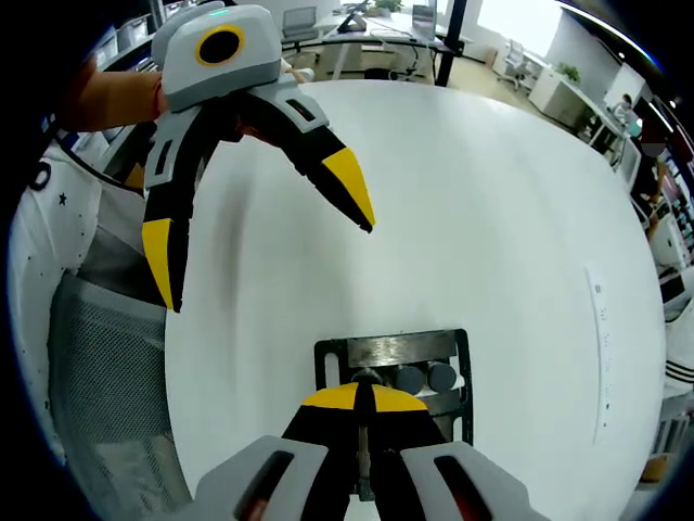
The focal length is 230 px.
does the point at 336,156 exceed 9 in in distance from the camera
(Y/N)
N

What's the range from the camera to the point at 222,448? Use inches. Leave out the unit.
5.9

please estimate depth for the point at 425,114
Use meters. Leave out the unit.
0.317

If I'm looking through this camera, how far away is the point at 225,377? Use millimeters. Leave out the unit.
177

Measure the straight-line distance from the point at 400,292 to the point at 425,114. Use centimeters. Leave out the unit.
32.2

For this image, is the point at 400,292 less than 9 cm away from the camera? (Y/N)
N

